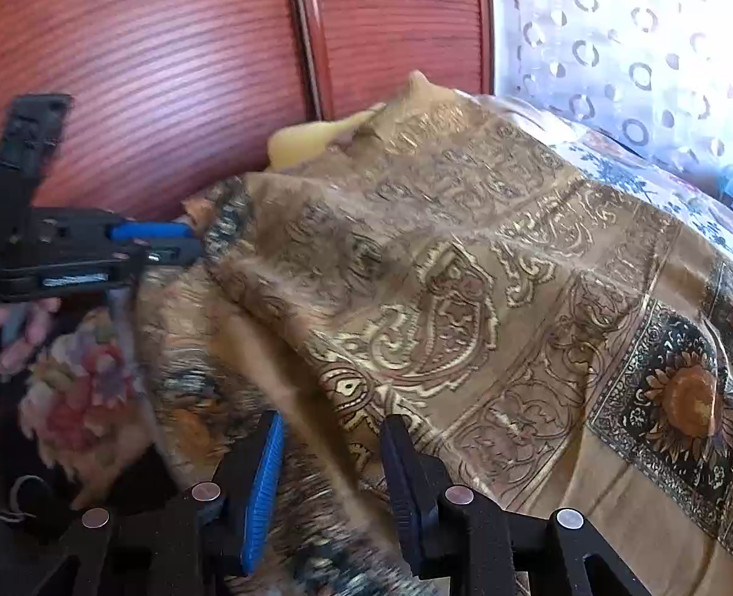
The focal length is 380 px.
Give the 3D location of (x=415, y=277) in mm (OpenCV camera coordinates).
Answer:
(23, -10, 176)

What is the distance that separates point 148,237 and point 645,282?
0.31 m

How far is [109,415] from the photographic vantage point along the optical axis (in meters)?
0.44

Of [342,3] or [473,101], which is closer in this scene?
[473,101]

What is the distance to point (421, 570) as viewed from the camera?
0.201ft

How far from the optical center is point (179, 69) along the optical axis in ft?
1.84

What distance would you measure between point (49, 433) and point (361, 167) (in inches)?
22.74

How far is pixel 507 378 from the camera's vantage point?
0.15 metres

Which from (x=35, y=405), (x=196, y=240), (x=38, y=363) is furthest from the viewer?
(x=38, y=363)

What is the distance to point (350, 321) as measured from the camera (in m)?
0.17

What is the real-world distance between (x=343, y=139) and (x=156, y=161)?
0.50 m

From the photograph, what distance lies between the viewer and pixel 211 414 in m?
0.13

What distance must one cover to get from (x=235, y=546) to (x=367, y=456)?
0.216ft

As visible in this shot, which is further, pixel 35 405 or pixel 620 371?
pixel 35 405

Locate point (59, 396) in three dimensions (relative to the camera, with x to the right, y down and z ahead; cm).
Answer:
(-50.0, 15.3, 44.6)

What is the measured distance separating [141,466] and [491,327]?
0.28m

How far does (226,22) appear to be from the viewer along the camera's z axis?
56.4cm

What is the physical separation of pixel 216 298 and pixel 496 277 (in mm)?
144

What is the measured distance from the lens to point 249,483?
0.256 ft

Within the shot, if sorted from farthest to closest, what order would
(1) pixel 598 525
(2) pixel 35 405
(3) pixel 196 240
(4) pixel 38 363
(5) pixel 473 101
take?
(4) pixel 38 363 > (2) pixel 35 405 > (5) pixel 473 101 > (3) pixel 196 240 > (1) pixel 598 525

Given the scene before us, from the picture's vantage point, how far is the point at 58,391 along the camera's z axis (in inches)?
17.71

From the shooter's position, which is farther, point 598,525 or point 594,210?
point 594,210

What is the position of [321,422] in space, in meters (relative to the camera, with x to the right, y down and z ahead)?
(-0.017, 0.047, 0.135)
